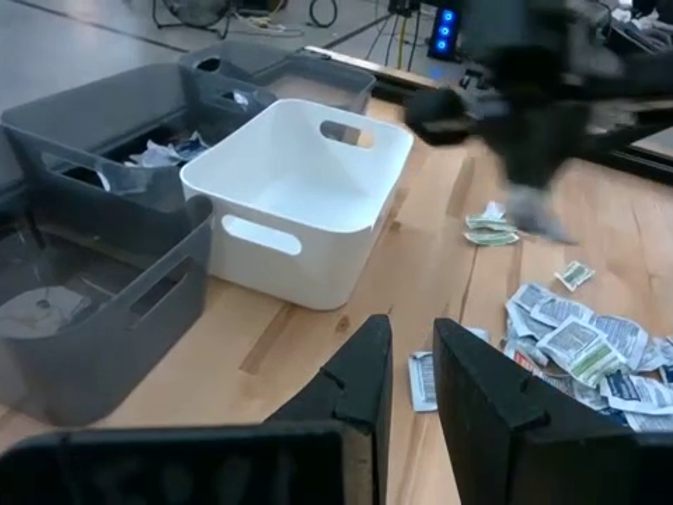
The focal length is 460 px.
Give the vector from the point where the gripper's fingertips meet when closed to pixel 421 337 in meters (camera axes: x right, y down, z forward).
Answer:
(0.046, 0.046, 0.239)

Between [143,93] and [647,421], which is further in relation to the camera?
[143,93]

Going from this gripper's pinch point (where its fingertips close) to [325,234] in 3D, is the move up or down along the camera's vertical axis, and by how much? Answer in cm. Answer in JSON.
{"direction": "up", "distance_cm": 3.2}

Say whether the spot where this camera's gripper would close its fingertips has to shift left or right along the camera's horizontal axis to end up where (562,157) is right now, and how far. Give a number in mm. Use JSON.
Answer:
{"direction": "right", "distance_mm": 130}

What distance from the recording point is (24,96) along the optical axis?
2471mm

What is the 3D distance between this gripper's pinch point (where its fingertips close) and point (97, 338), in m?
0.190

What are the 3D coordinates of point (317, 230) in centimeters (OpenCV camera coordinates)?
(-1.2, -1.4, 30.3)

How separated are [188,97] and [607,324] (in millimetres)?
486

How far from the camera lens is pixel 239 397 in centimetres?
29.1

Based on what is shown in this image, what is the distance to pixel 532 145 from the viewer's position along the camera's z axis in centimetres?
28.9

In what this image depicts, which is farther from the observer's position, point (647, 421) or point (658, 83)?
point (647, 421)

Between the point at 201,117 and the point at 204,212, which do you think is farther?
the point at 201,117

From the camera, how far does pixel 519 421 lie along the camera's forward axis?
0.193 ft

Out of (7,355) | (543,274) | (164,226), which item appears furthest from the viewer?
(543,274)

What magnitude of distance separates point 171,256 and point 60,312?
121 mm

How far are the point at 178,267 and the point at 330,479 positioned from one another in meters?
0.280

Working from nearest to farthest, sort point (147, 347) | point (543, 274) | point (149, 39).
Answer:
point (147, 347), point (543, 274), point (149, 39)

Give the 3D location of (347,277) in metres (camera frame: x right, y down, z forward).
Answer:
(0.009, 0.018, 0.340)

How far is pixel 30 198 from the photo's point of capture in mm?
381

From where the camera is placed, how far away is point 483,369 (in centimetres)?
7.5

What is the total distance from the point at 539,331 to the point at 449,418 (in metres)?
0.308

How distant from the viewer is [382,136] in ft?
1.486

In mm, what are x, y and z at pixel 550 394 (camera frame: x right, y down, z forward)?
(32, 22, 66)

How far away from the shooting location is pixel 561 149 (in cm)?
28.3

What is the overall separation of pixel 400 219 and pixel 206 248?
0.223 meters

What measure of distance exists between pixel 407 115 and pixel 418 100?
1.4 centimetres

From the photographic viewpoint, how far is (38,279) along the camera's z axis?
1.147 ft
